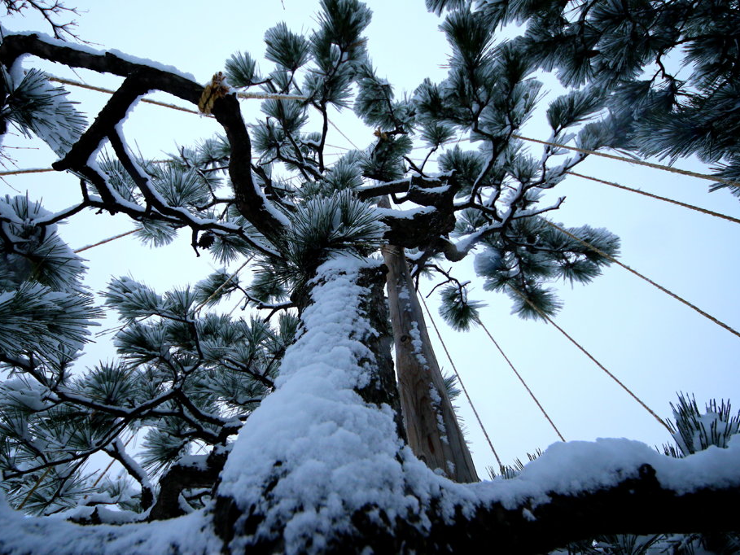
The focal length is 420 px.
In camera coordinates, the snow-covered trunk at pixel (322,430) has a depth of 1.70 m.
Seen from the camera, the spot at (302,434) lies at a depth of 1.70 m.
The estimated depth of the spot at (640,477) from the camera is 1.71 m.
Given the spot at (686,437) and the spot at (705,467), the farther one from the lens is the spot at (686,437).
